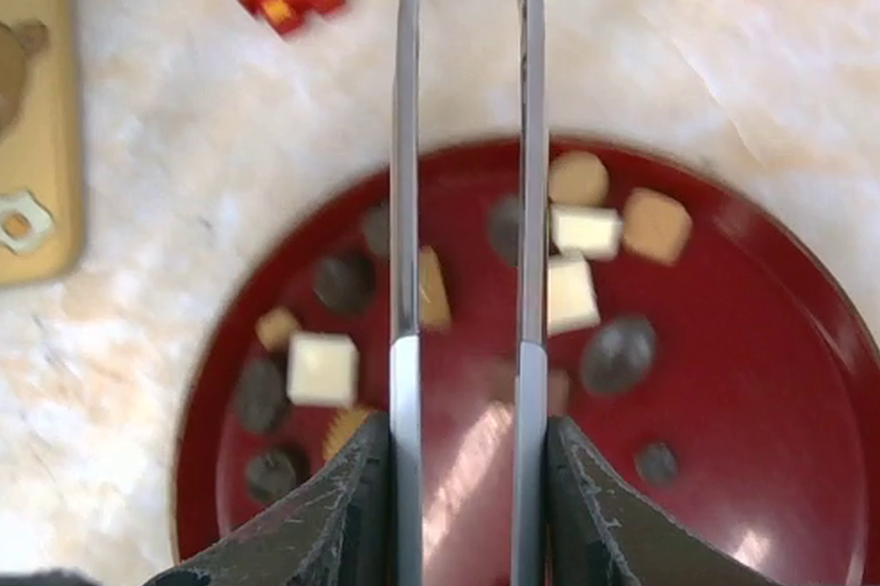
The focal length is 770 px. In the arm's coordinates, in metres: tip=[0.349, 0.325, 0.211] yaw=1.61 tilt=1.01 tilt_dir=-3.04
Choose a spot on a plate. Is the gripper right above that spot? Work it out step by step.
Plate: at (774, 431)
Where the gripper would land: (531, 436)
Error right in the picture ≈ 0.103 m
Error up in the picture ≈ 0.001 m
Picture right, in the arm's axes = (cos(yaw), sin(yaw)) = (cos(1.61), sin(1.61)) = (-0.039, 0.999)
Picture up, in the arm's axes = (-sin(yaw), cos(yaw)) = (-0.999, -0.039)
Move = error right × picture right + error up × picture up = 0.103 × (-0.039, 0.999) + 0.001 × (-0.999, -0.039) = (-0.005, 0.103) m
Goal = tip + move = (0.349, 0.325) + (-0.005, 0.103) = (0.344, 0.428) m
Length of the move = √((-0.005)² + 0.103²) = 0.103 m
Lined up (within 0.02 m)? 0.103 ≥ 0.02, so no
